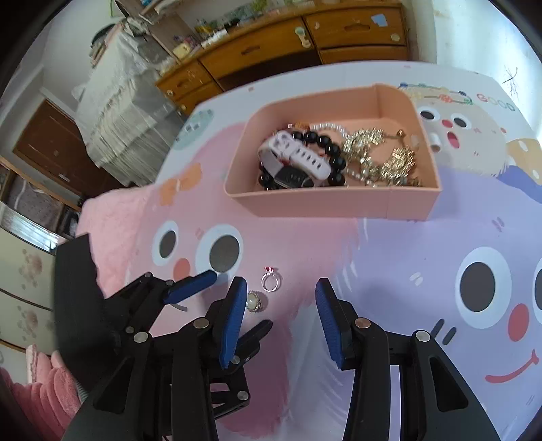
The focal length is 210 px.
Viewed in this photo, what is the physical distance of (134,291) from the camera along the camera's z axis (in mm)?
147

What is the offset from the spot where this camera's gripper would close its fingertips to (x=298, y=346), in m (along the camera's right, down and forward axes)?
(0.015, 0.059, 0.027)

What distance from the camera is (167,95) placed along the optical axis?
0.858 meters

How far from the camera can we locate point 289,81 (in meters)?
0.302

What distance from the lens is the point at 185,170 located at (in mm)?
321

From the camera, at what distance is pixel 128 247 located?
0.580 metres

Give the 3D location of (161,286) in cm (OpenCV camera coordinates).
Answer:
(-10.9, 4.9, 16.5)

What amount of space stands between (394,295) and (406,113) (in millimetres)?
170

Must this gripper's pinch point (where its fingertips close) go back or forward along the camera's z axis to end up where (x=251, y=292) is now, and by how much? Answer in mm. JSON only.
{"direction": "forward", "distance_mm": 62}

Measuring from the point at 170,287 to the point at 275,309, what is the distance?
0.098 metres

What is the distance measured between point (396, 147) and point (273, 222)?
0.150 meters

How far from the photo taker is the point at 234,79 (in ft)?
2.517

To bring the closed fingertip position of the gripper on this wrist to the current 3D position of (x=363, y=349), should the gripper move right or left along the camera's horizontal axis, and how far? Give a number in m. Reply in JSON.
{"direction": "right", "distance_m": 0.030}

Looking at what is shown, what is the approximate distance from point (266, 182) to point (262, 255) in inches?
2.97

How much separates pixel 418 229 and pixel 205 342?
0.173 m

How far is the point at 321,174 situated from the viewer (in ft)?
0.511

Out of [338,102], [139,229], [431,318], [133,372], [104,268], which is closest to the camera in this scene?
[133,372]

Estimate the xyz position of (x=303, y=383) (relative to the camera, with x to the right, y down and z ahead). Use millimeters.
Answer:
(20, 127, 141)

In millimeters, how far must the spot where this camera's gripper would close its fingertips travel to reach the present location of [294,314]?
52

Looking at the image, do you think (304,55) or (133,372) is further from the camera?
(304,55)

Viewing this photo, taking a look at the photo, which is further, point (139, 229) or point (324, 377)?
point (139, 229)

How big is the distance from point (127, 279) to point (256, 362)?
0.973 ft

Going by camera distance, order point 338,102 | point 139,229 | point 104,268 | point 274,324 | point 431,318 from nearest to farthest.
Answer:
point 431,318 → point 274,324 → point 338,102 → point 139,229 → point 104,268

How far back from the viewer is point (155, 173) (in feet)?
4.955

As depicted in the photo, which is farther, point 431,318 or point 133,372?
point 431,318

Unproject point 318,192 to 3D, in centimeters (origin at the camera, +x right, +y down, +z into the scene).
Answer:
(2.8, -2.9, 14.7)

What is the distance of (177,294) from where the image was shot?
17.0cm
